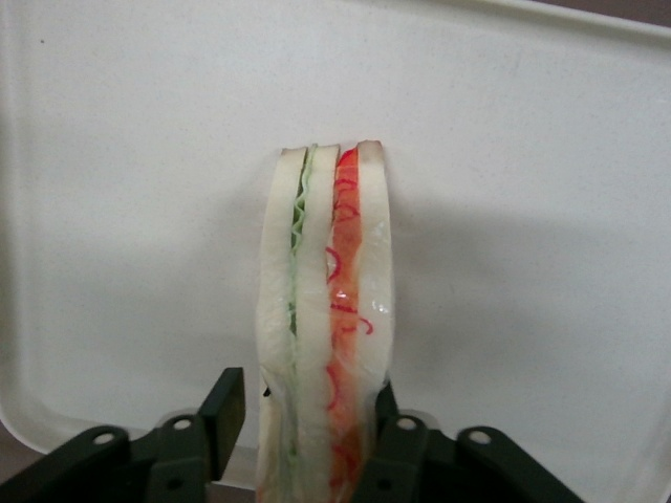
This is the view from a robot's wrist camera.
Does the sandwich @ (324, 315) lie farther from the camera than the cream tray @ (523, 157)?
No

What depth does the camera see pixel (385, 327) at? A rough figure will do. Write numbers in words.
Fourteen centimetres

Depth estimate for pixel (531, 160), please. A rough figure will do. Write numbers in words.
Eighteen centimetres

